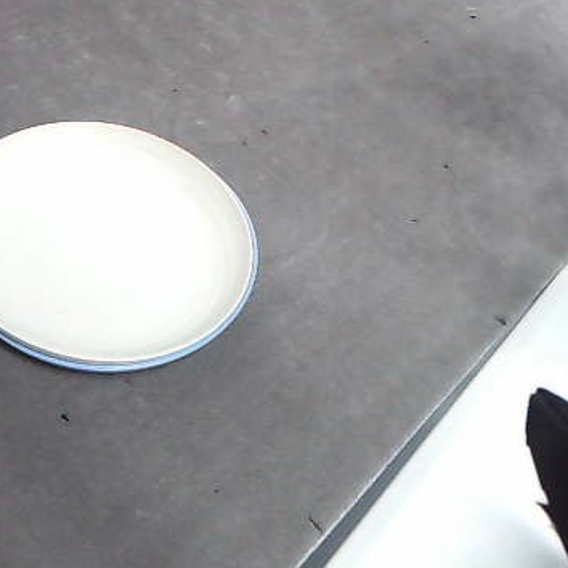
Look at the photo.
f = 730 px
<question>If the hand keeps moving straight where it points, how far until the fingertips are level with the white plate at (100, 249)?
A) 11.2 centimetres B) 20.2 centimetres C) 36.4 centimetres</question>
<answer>C) 36.4 centimetres</answer>
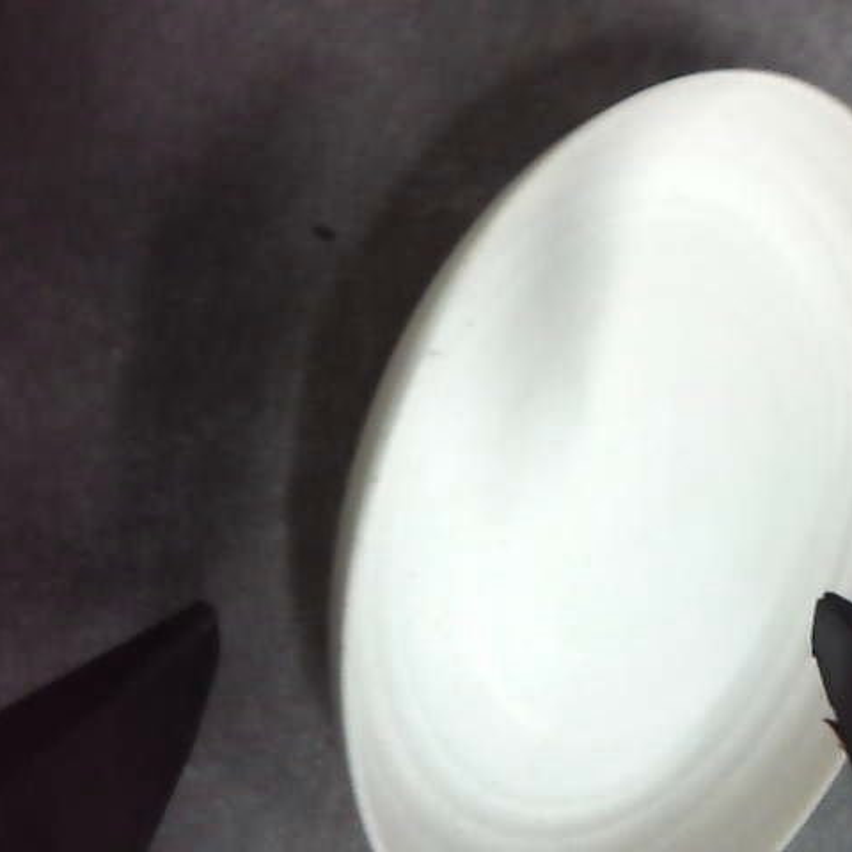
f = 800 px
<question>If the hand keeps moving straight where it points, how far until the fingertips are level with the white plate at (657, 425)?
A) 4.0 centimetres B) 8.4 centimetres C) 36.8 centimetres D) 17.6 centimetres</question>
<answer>B) 8.4 centimetres</answer>
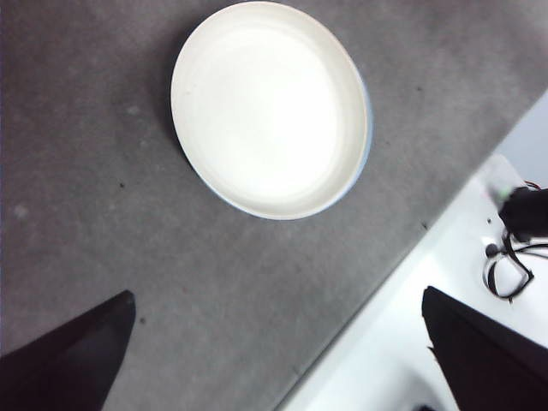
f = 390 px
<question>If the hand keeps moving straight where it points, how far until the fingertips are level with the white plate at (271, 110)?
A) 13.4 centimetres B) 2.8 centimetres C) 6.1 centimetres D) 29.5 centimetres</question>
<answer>D) 29.5 centimetres</answer>
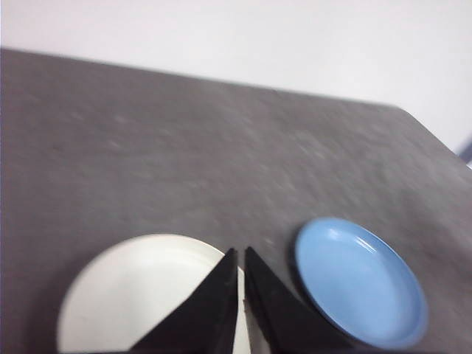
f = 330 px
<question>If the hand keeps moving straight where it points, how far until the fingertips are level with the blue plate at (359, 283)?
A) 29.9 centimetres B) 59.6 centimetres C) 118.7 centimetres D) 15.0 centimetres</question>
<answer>A) 29.9 centimetres</answer>
